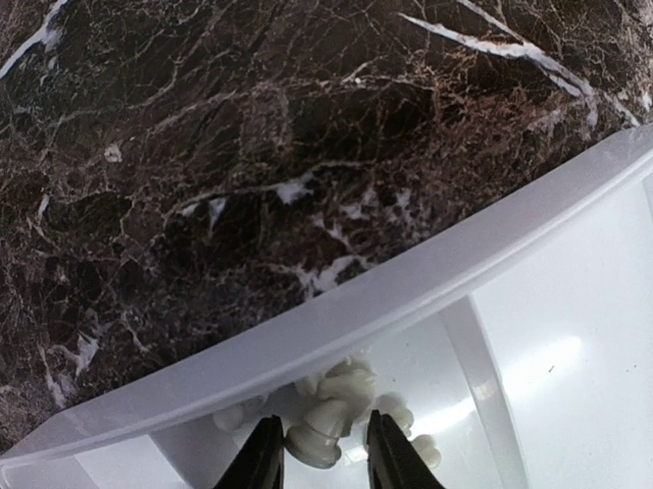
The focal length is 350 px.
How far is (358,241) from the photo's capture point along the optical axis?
0.101 m

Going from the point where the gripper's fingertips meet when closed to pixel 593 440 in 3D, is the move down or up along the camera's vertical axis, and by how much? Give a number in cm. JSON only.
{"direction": "down", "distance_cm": 3.1}

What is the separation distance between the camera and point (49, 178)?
0.100 m

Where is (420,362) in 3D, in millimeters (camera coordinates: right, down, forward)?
(31, 35, 99)

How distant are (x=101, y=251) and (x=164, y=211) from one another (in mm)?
28

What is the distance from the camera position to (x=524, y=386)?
100 millimetres

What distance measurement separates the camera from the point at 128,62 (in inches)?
3.78

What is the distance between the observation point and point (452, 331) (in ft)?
0.322

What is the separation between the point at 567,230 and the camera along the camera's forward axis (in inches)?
3.74

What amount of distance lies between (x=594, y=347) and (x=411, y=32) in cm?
12.9

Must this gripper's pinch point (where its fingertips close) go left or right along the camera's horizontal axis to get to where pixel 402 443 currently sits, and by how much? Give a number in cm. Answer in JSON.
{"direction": "right", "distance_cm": 1.8}

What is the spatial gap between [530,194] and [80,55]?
164 millimetres

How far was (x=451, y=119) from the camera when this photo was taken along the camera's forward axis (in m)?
0.097

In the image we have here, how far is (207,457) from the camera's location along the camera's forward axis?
0.103 meters

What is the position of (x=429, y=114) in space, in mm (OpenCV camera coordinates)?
(34, -40, 97)

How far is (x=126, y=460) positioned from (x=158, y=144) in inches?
4.65

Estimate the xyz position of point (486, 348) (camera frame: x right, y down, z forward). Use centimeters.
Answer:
(5.3, 3.2, 9.9)

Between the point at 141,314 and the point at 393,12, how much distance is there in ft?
0.419

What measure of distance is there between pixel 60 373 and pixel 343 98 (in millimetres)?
144

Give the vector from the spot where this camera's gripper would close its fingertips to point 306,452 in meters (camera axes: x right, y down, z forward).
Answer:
(-0.006, 0.006, -0.004)

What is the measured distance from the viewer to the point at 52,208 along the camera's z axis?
10.0 cm

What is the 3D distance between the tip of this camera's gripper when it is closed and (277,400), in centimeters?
1.8
